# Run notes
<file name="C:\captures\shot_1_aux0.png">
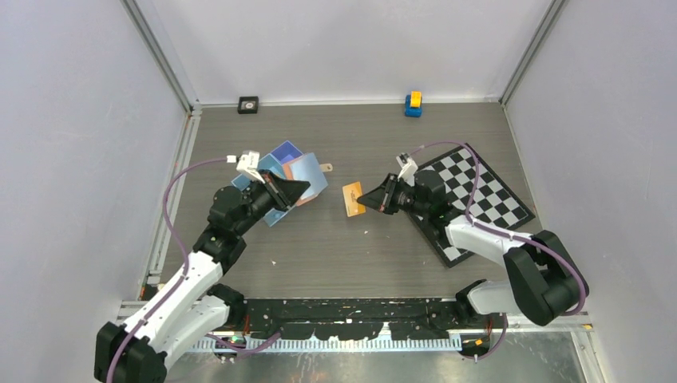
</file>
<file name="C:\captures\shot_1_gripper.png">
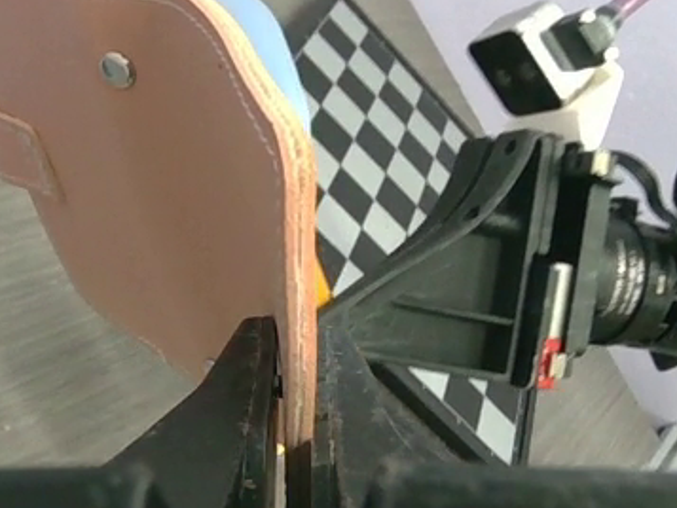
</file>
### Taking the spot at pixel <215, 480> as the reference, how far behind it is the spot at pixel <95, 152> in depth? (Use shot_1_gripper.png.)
roughly 3.3 in

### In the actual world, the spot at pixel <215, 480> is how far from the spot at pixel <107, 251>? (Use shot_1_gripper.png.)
roughly 4.4 in

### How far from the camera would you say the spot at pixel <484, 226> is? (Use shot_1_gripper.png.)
roughly 12.6 in

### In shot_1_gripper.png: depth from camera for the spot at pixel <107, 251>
roughly 7.1 in

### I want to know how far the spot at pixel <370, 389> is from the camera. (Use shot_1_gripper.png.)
roughly 4.3 in

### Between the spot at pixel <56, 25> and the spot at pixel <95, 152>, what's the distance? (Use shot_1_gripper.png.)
roughly 1.1 in

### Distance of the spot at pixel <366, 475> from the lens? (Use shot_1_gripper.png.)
roughly 3.1 in

